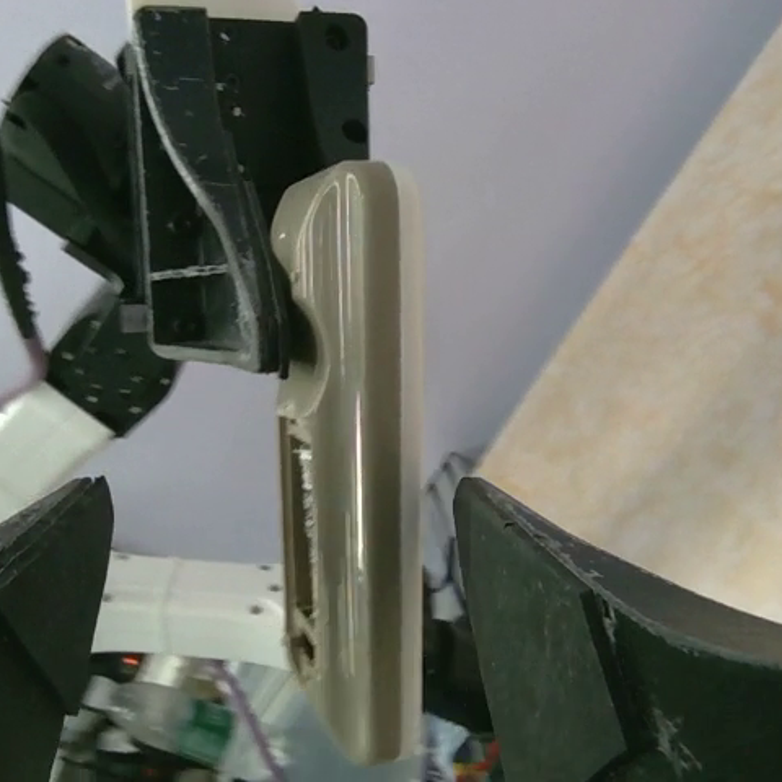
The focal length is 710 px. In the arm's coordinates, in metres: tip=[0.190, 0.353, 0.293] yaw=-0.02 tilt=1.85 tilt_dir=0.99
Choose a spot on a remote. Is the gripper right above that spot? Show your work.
Remote: pixel (357, 409)
Spot straight below the gripper: (316, 512)
Error right in the image ≈ 0.024 m
Error up in the image ≈ -0.005 m (measured in the arm's xy plane; from this camera angle, the point appears above the landing spot)
Image right, in the arm's axes = (cos(yaw), sin(yaw)) = (cos(-0.02), sin(-0.02)) = (1.000, -0.020)
Image up, in the arm's axes = (-sin(yaw), cos(yaw)) = (0.020, 1.000)
Move = error right * image right + error up * image up = 0.024 * (1.000, -0.020) + (-0.005) * (0.020, 1.000) = (0.024, -0.005) m
Target = tip + move = (0.190, 0.353) + (0.024, -0.005) = (0.214, 0.348) m
Length of the move = sqrt(0.024^2 + (-0.005)^2) = 0.025 m
Lined up (within 0.02 m)? 0.025 >= 0.02, so no
